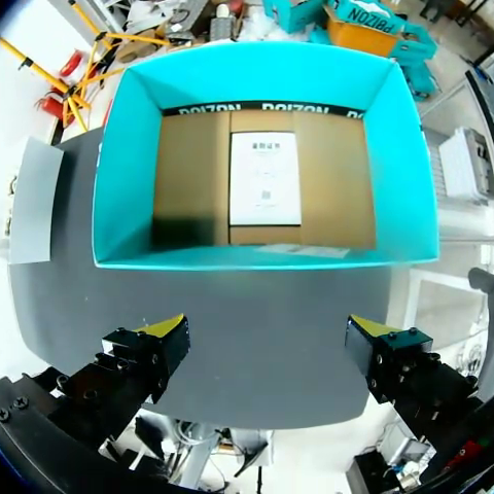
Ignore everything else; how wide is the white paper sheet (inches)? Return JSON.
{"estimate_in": 4.5}

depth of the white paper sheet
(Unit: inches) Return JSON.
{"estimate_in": 13.7}

